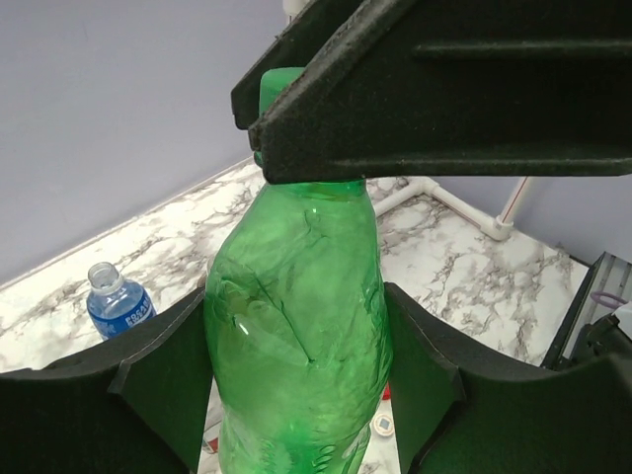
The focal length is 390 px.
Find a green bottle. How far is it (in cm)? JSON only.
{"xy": [299, 340], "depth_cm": 10.4}
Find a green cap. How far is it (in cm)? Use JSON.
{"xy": [275, 79], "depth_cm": 10.7}
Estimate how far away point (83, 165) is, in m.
0.633
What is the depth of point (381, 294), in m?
0.119
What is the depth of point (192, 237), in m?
0.727
